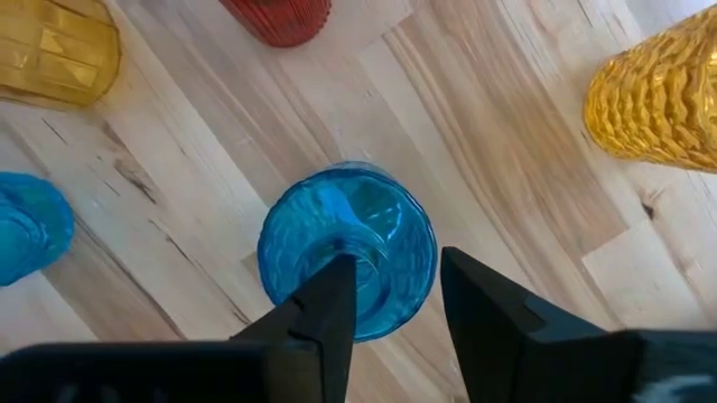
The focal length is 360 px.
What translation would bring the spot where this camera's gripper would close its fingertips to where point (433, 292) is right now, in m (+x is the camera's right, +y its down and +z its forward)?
(0.029, 0.036, 0.105)

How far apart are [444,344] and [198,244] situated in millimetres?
157

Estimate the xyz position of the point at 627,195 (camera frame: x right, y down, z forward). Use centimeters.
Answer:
(15.0, -0.3, 20.8)

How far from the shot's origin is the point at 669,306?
0.218 metres

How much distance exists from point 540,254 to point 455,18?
14.2 cm

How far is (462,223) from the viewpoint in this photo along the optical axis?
0.688 feet

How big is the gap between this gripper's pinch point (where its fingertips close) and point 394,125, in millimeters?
110

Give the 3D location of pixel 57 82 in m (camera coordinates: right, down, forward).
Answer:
(-0.138, -0.053, 0.160)

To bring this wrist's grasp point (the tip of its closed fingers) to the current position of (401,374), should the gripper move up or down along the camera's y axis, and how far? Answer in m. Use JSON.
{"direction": "down", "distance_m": 0.088}

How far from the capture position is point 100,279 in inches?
8.35

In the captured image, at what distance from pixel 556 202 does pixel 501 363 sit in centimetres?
16.6

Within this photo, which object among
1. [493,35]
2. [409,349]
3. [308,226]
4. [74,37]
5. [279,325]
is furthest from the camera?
[409,349]

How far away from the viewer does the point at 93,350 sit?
0.114 feet

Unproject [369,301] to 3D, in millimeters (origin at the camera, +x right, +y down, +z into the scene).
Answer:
(1, 30, 107)

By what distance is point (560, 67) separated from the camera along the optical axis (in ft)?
0.647

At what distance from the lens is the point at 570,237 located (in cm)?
21.2

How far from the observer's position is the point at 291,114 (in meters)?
0.200

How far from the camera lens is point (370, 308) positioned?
0.107 meters

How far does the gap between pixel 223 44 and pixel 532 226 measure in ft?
0.656

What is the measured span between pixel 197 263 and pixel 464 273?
6.94 inches

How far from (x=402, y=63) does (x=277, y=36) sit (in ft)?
0.218

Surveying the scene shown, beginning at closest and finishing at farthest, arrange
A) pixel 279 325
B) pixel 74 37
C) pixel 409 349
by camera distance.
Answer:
pixel 279 325
pixel 74 37
pixel 409 349

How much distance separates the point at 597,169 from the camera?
0.206 m

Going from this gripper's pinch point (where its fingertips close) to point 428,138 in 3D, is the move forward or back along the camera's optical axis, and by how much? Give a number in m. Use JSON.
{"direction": "forward", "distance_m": 0.094}

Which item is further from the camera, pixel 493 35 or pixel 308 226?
pixel 493 35

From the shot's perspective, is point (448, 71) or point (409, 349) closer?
point (448, 71)
